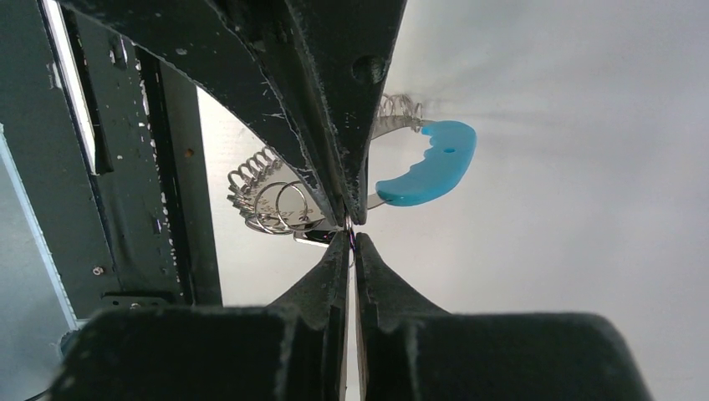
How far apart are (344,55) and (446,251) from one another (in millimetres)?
326

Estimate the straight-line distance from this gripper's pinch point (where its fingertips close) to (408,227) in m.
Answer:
0.21

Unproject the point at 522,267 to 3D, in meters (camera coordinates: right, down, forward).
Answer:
(0.178, 0.072, 0.387)

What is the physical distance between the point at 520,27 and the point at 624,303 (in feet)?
1.13

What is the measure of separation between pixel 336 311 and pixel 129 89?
298 millimetres

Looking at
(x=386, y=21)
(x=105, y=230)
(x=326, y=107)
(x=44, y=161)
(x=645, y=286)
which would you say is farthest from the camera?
(x=645, y=286)

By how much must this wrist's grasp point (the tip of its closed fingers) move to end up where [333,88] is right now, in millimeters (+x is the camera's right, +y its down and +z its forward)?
(-4, -43, -68)

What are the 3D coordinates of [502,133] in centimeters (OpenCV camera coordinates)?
(12.8, -6.0, 31.6)

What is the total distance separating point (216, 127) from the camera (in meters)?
0.30

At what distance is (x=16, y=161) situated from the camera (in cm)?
31.0

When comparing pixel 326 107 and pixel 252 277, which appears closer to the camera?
pixel 326 107

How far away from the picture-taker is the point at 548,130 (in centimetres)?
31.7

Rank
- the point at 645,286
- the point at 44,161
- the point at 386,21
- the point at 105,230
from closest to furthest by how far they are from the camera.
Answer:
the point at 386,21, the point at 44,161, the point at 105,230, the point at 645,286

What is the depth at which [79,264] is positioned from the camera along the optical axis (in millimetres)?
363

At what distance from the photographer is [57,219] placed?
33.8cm

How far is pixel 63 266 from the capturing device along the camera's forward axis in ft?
1.19

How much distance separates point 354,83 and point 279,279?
331mm

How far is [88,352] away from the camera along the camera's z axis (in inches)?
1.27

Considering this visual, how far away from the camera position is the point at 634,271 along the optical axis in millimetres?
394

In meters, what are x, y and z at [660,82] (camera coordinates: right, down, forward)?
(0.256, -0.100, 0.300)

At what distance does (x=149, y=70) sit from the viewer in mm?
286

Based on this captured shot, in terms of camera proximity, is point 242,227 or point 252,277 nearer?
point 242,227

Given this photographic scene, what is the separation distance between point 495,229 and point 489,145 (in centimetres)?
9.1

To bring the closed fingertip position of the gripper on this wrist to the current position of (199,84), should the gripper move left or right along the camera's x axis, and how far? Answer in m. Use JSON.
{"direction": "left", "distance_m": 0.033}

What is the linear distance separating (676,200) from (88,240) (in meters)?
0.58

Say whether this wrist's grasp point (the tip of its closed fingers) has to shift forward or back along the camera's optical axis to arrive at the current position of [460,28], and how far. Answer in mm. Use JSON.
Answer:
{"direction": "forward", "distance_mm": 127}

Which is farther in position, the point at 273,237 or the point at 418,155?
the point at 273,237
